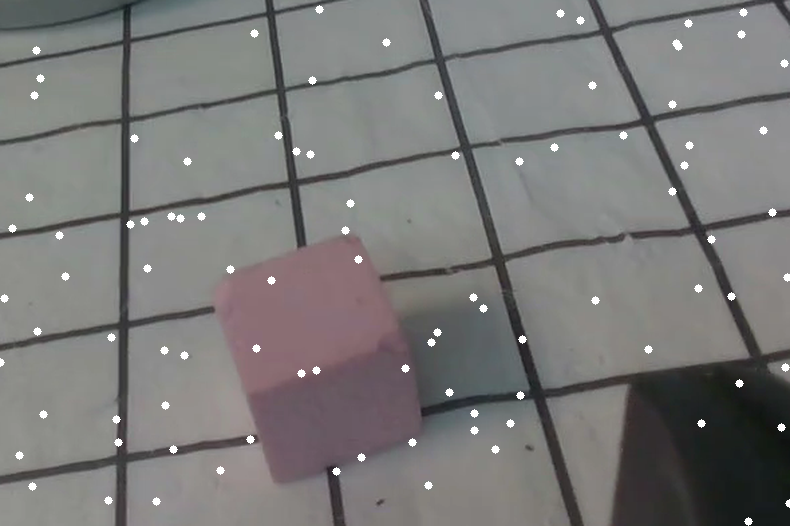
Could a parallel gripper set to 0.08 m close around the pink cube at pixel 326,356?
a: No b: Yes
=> b
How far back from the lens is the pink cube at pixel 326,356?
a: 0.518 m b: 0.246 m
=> b
